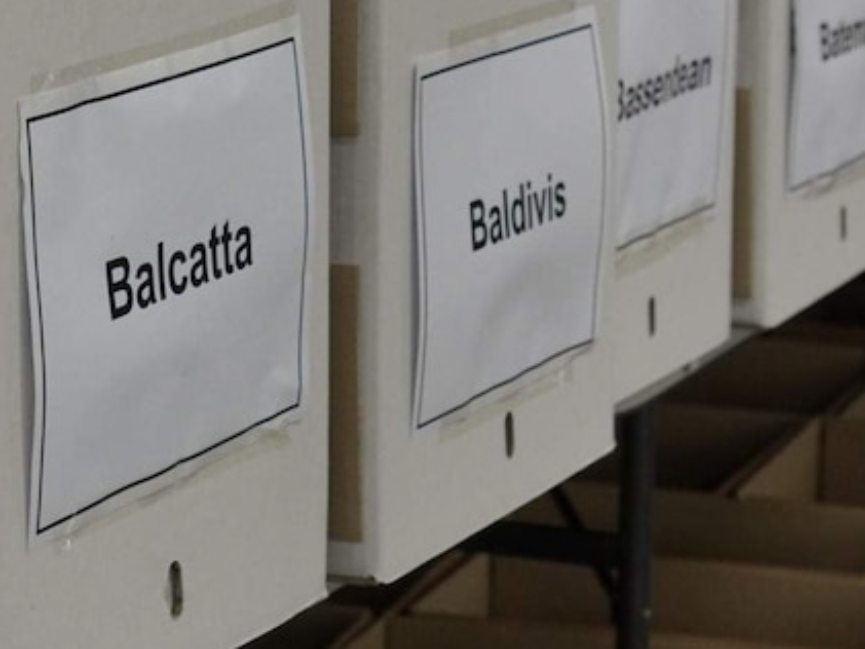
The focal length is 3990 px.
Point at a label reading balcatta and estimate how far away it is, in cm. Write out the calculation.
Location: (163, 268)
Edge pixels: (109, 506), (220, 42)
Size in pixels = √((220 − 109)² + (506 − 42)²) = 477 px
True size ≈ 23.9 cm
Depth = focal length × true size / size in pixels = 3990 × 23.9 / 477 = 199.9 cm
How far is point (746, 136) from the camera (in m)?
2.59
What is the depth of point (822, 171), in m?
2.67
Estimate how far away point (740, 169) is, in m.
2.59
